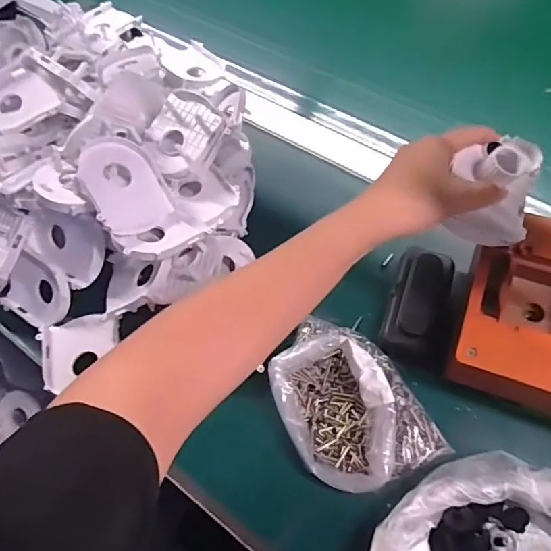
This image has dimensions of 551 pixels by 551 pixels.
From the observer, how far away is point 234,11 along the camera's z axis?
3.562 feet

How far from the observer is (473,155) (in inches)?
15.07

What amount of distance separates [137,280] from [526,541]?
0.370 m

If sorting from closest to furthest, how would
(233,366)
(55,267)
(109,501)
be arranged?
1. (109,501)
2. (233,366)
3. (55,267)

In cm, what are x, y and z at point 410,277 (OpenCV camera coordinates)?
(12.4, 0.2, 44.2)

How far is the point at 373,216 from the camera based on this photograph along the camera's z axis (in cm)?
33.7

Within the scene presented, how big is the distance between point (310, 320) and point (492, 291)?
15.7 centimetres

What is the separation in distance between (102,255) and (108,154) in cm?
8.9

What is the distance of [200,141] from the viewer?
0.449 m

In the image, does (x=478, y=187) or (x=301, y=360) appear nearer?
(x=478, y=187)

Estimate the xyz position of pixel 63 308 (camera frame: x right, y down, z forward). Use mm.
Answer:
(-194, 31, 447)

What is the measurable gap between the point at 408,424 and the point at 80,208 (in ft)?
1.053

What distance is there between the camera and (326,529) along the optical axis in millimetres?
378

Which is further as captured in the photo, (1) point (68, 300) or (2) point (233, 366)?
(1) point (68, 300)

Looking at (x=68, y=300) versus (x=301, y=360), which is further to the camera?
(x=68, y=300)

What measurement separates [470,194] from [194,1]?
3.125 ft

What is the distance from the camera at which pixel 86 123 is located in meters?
0.416

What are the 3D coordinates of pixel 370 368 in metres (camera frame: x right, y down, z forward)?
(0.077, 0.075, 0.390)

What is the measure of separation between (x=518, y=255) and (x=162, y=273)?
296mm

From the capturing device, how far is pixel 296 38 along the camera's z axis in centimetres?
111.6

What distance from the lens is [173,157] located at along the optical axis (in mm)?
452

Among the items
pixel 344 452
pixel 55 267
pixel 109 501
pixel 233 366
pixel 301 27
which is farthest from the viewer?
pixel 301 27

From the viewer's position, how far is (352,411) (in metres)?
0.403
